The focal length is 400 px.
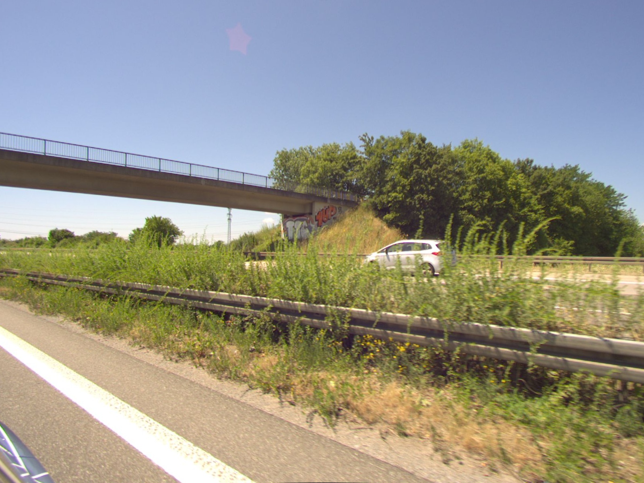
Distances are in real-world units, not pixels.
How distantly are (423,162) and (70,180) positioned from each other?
29.3m

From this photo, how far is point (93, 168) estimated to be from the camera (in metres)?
27.5

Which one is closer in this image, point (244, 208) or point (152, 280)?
point (152, 280)

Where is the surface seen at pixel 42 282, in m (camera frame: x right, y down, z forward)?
(-8.09, 1.16, 11.73)

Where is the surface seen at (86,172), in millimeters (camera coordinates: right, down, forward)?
(-16003, -4575, 27412)

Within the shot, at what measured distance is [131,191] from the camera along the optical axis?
3112 cm

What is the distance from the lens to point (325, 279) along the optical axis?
5.44 meters

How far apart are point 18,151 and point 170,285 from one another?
78.3ft

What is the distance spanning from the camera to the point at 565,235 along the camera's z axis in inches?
2308

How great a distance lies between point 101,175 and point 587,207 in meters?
70.6

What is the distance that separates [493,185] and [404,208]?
1020 centimetres

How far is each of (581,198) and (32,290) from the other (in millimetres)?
71374

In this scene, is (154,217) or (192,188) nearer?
(192,188)

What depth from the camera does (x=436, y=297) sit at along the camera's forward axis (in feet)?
13.1

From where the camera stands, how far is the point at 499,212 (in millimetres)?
42287

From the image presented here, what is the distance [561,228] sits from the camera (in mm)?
57201

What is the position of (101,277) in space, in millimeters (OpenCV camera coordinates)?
(-4995, 793, 9167)

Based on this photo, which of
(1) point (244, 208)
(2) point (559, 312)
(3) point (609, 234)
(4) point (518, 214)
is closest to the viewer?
(2) point (559, 312)

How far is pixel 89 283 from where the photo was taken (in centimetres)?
976

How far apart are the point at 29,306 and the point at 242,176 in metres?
26.2

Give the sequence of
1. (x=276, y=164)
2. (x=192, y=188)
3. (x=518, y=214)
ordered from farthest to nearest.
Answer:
1. (x=276, y=164)
2. (x=518, y=214)
3. (x=192, y=188)

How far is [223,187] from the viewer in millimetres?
33753

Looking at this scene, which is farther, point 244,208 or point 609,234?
point 609,234
